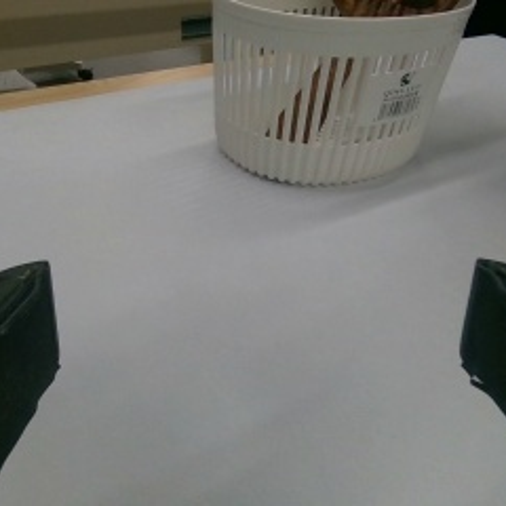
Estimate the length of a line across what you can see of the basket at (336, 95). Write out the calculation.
Actual span ≈ 13.6 cm
Opposite edges: (216, 92), (439, 92)
Span in the image = 439 - 216 = 223 px
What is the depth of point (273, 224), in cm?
26.2
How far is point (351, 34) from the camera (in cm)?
22.7
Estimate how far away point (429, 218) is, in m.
0.269
